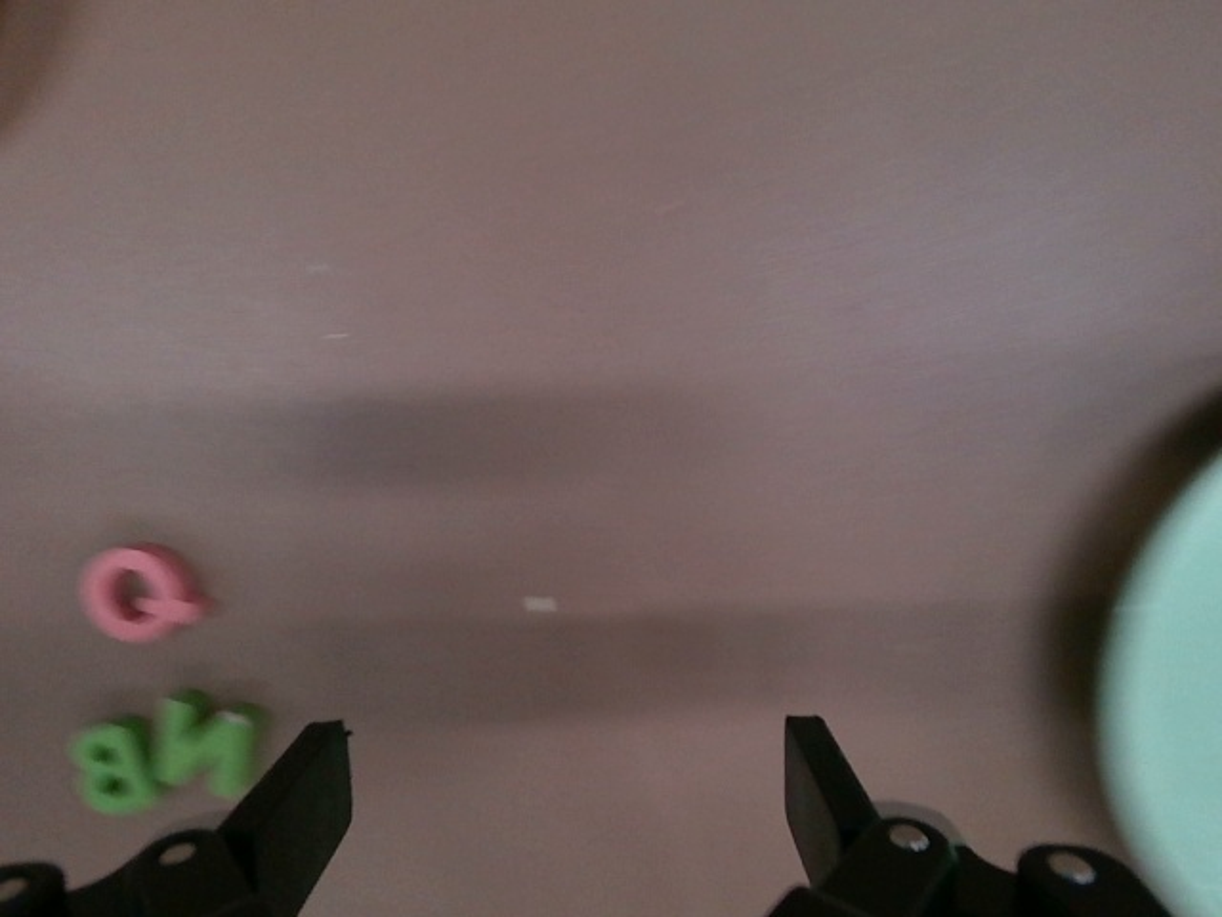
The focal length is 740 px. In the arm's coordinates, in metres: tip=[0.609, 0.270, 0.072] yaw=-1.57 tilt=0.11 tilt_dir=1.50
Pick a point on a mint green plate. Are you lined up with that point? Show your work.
Mint green plate: pixel (1159, 692)
Where the gripper would land: (605, 619)
Error right in the image: about 0.167 m
Error up in the image: about -0.018 m
Image right, in the arm's axes = (cos(yaw), sin(yaw)) = (cos(-1.57), sin(-1.57)) = (0.001, -1.000)
Image up, in the arm's axes = (-sin(yaw), cos(yaw)) = (1.000, 0.001)
Move = error right * image right + error up * image up = 0.167 * (0.001, -1.000) + (-0.018) * (1.000, 0.001) = (-0.018, -0.167) m
Target = tip + move = (0.609, 0.270) + (-0.018, -0.167) = (0.591, 0.103) m
Length of the move = sqrt((-0.018)^2 + (-0.167)^2) = 0.168 m
Lined up (within 0.02 m)? 0.168 >= 0.02, so no
